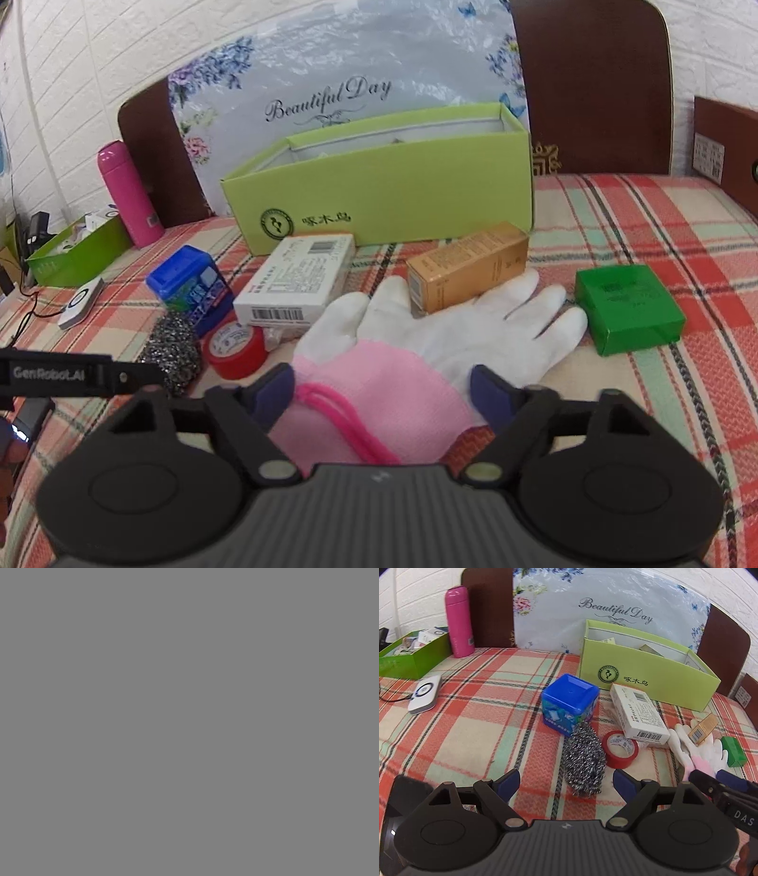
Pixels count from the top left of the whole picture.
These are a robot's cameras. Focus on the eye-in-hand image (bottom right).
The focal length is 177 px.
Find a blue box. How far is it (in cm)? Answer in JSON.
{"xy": [568, 701], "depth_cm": 19.3}
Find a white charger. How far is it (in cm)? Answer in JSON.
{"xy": [425, 694], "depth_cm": 23.5}
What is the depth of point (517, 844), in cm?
4.7
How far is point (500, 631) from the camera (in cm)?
39.2
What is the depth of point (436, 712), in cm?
22.8
